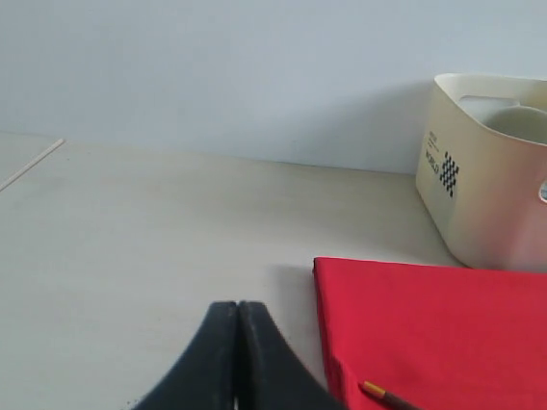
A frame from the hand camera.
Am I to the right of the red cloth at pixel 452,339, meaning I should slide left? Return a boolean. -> false
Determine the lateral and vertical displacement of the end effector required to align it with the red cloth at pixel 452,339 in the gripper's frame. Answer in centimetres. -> Move 17 centimetres right and 15 centimetres down.
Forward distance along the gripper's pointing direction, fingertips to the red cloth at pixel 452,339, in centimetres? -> 21 centimetres or so.
